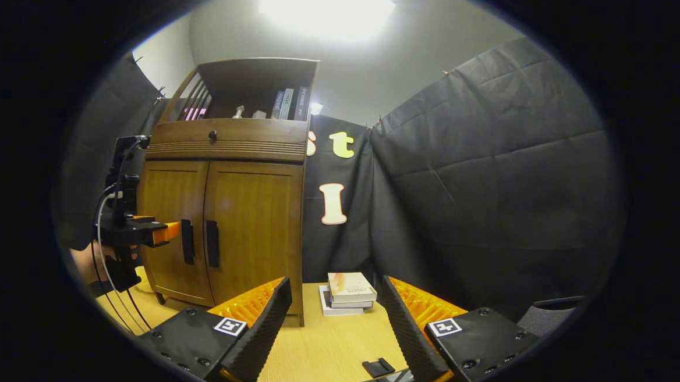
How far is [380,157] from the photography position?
126.4cm

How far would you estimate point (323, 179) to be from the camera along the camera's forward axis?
4.053 feet

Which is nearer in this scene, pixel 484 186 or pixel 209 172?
pixel 209 172

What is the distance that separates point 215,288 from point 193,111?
83.0 cm

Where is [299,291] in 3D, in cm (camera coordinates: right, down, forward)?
(-11.2, 31.5, 43.7)

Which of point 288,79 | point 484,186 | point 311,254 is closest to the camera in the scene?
point 484,186

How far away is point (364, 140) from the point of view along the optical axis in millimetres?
1455

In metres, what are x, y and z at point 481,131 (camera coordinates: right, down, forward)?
(0.531, -0.265, 0.516)

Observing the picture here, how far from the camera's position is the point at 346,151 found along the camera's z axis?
53.73 inches

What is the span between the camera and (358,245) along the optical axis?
3.863 ft

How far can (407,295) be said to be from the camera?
0.102 m

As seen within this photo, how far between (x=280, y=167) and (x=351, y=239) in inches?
34.10

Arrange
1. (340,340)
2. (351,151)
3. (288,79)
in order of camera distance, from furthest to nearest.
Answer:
1. (351,151)
2. (288,79)
3. (340,340)

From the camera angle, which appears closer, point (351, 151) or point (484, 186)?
point (484, 186)

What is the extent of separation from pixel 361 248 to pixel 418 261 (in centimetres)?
44.1

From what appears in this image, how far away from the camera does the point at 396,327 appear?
0.277ft

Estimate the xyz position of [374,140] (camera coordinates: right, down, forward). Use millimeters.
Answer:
(266, -452, 1393)

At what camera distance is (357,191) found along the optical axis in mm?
1290

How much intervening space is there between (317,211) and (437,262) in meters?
0.775

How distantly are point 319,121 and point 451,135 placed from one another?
104.0 cm

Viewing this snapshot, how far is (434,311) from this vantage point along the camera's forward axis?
77mm

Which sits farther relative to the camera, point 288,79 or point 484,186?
point 288,79

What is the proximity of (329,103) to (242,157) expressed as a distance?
1.292 metres
